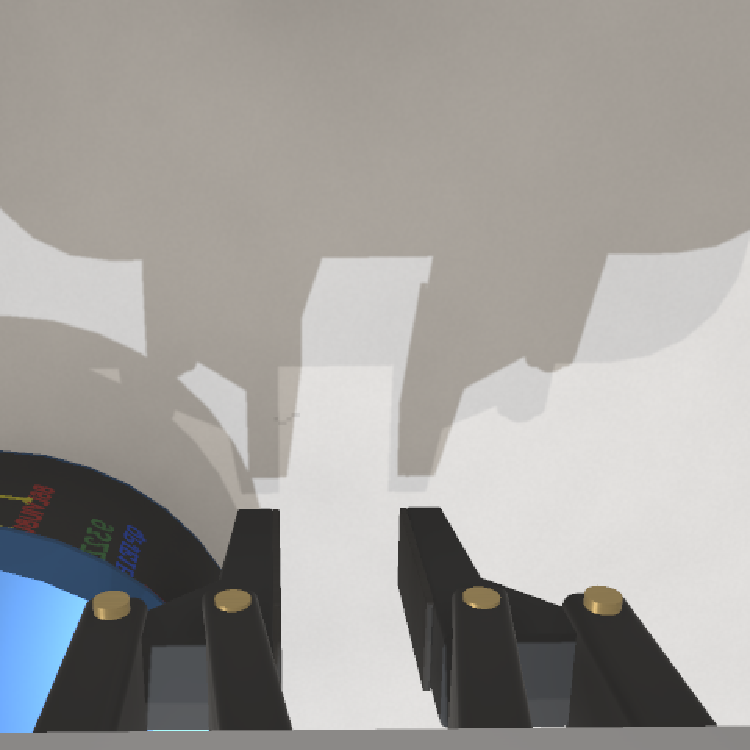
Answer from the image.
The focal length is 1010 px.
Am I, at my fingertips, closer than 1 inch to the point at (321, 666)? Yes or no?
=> No
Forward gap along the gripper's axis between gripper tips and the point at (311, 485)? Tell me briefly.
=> Something like 0.6 inches.
